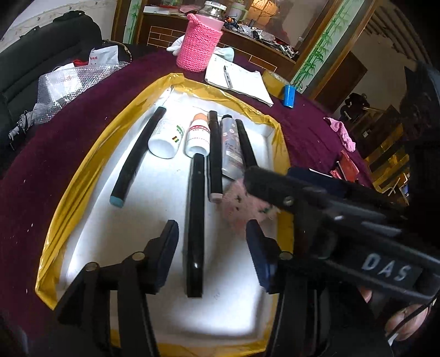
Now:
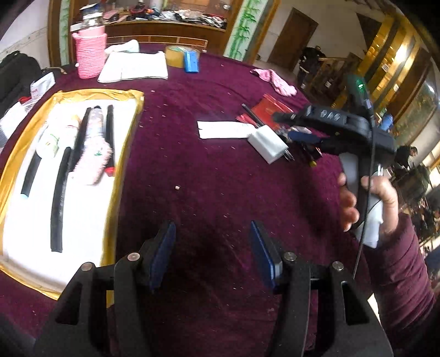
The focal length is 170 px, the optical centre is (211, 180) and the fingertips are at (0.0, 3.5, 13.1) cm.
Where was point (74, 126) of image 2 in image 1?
[206, 130]
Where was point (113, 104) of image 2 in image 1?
[242, 120]
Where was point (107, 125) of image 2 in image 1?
[241, 145]
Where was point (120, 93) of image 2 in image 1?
[257, 114]
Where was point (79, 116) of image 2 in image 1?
[205, 117]
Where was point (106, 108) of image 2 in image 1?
[235, 122]
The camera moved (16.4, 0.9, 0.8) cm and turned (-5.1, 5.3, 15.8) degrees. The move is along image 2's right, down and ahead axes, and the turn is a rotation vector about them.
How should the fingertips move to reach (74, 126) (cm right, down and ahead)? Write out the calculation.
In image 1: (206, 130)
Lens distortion: too large to triangulate
Depth by eye ≈ 18.2 cm
Right of the camera ≈ -20.5 cm
Down from the camera ≈ -8.0 cm
Offset = (right, down, depth) − fingertips = (-20.5, -8.0, 18.2) − (0.0, 3.5, 13.1) = (-20.5, -11.5, 5.1) cm
Would the fingertips close on that exact spot? no
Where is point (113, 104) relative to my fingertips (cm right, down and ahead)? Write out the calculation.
In image 1: (242, 120)
Lens distortion: too large to triangulate
Depth by eye ≈ 23.3 cm
Right of the camera ≈ -16.8 cm
Down from the camera ≈ -12.9 cm
Offset = (right, down, depth) − fingertips = (-16.8, -12.9, 23.3) − (0.0, 3.5, 13.1) = (-16.8, -16.4, 10.2) cm
Would the fingertips close on that exact spot? no
